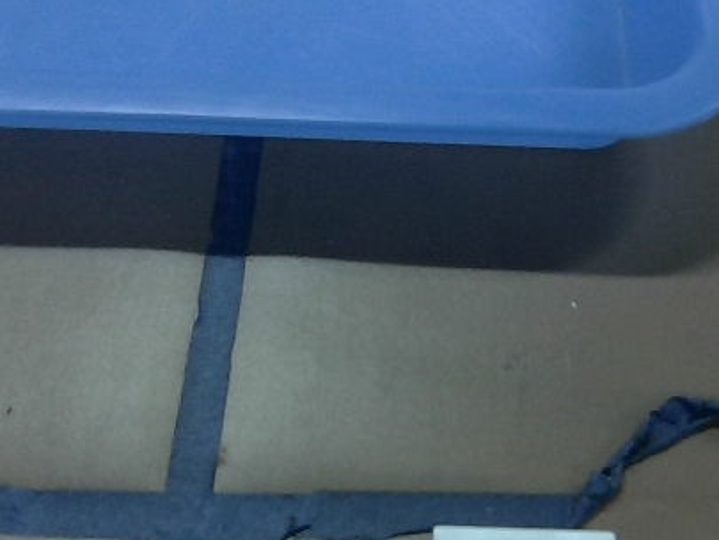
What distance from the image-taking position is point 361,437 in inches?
6.87

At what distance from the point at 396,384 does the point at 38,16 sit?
16.4 centimetres

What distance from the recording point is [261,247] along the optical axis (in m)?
0.204

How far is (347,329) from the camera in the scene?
0.190 m

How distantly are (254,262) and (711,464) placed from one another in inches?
4.45

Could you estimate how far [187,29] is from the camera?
0.249 metres

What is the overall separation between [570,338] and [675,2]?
9.3 centimetres

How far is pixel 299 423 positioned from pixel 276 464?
10mm

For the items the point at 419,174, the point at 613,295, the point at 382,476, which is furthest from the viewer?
the point at 419,174

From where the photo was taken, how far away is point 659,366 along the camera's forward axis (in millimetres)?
179

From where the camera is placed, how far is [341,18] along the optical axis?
248 millimetres

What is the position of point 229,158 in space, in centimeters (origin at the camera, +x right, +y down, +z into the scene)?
(-3.4, -2.9, 22.0)

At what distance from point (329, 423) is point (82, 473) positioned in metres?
0.053

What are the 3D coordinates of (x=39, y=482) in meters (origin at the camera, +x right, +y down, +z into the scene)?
(-0.067, 0.045, 0.174)

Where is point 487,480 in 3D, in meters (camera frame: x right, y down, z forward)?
(0.027, 0.044, 0.168)

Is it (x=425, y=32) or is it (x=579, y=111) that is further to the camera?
(x=425, y=32)

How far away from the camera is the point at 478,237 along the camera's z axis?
20.1 centimetres

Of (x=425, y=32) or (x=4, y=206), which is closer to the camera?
(x=4, y=206)

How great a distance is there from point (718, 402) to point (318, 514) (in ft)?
0.292

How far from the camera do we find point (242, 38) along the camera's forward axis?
245 millimetres

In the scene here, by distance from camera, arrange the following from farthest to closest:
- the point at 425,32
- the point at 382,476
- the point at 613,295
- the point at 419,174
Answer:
the point at 425,32, the point at 419,174, the point at 613,295, the point at 382,476

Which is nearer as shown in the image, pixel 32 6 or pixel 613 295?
pixel 613 295

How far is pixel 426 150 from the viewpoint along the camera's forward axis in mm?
218
